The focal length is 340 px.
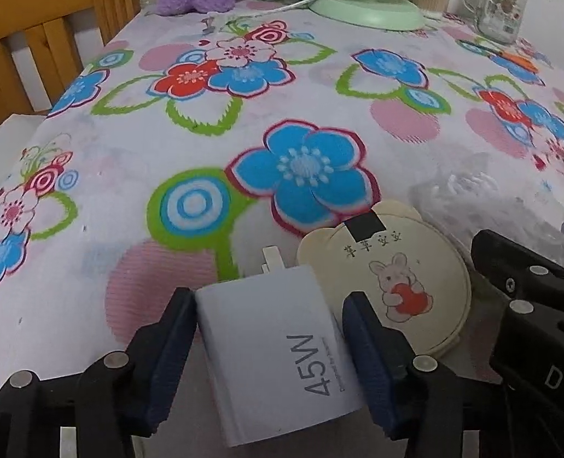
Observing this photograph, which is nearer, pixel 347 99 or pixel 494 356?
pixel 494 356

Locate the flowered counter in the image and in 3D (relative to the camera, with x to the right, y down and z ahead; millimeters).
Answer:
(319, 90), at (30, -109, 250)

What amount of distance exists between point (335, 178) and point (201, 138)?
9.1 centimetres

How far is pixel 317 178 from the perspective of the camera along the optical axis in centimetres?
18.9

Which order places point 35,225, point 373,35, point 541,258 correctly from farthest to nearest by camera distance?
1. point 373,35
2. point 35,225
3. point 541,258

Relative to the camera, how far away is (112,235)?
0.16 m

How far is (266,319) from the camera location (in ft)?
0.35

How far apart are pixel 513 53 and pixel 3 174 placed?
71.9cm

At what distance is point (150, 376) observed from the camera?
2.77 inches

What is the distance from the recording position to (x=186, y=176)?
0.19 meters

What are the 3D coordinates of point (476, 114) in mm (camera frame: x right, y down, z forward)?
(170, -96, 245)

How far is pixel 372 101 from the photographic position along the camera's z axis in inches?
9.57

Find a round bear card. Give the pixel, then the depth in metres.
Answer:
(401, 276), 0.139 metres

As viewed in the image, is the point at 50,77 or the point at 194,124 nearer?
the point at 194,124

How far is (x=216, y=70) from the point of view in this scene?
272 millimetres

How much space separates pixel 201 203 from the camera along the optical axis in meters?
0.17

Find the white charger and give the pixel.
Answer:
(280, 353)

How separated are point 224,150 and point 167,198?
0.05m

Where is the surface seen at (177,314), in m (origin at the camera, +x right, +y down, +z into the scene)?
(-0.031, 0.026, 0.096)

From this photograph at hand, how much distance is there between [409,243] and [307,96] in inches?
5.88
